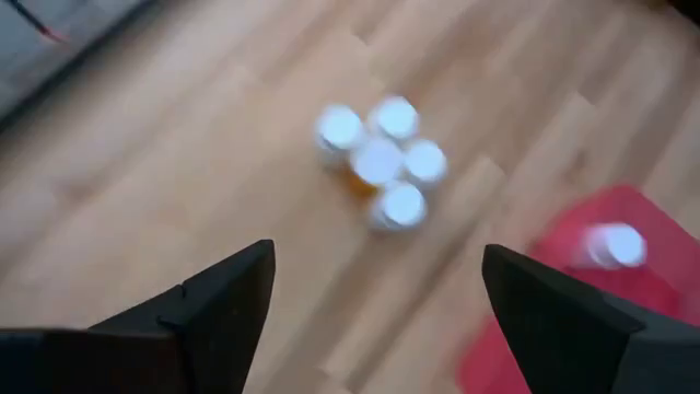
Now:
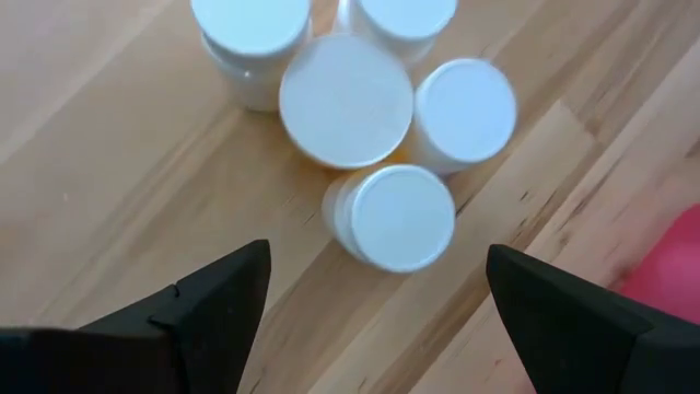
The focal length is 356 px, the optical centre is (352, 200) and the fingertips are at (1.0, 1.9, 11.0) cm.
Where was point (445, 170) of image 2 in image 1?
[421, 187]
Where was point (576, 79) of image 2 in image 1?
[490, 142]
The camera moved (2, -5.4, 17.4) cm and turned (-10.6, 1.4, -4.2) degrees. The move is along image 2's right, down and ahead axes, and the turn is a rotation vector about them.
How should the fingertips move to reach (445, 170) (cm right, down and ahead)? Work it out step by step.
Same point in image 1: (421, 187)
Lens distortion: small
With the camera's turn undone = (421, 187) rotated by (10.6, -1.4, 4.2) degrees = (417, 125)
Disparity in y = 125 - 170 = -45 px
Pixels from centre = 125 - 200 = -75 px
Depth = (focal length * move down - pixels from centre * move ahead) / disparity = (356 * (-5.4) - (-75) * 17.4) / (-45) = (-1922.4 - (-1305)) / (-45) = -617.4 / (-45) = 13.7 cm
Right of the camera = (x - centre x) * depth / focal length = (445 - 352) * 13.7 / 356 = 3.6 cm
Down from the camera = (y - centre y) * depth / focal length = (170 - 200) * 13.7 / 356 = -1.2 cm
From the fingertips = (right, down, depth) - fingertips = (3.6, -1.2, 13.7) - (1.0, 1.9, 11.0) = (2.6, -3.1, 2.7) cm
Would the fingertips close on that exact spot? no
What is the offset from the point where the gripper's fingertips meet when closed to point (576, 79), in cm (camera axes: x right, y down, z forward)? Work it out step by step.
Same point in image 1: (490, 142)
Lens distortion: small
With the camera's turn undone = (490, 142) rotated by (10.6, -1.4, 4.2) degrees = (493, 83)
Disparity in x = 493 - 576 = -83 px
Pixels from centre = 493 - 352 = 141 px
Depth = (focal length * move right - pixels from centre * move ahead) / disparity = (356 * 2 - 141 * 17.4) / (-83) = (712 - 2453.4) / (-83) = -1741.4 / (-83) = 21.0 cm
Right of the camera ~ 13.4 cm
Down from the camera ~ -7.2 cm
From the fingertips = (right, down, depth) - fingertips = (13.4, -7.2, 21.0) - (1.0, 1.9, 11.0) = (12.4, -9.1, 10.0) cm
Would the fingertips close on that exact spot? no
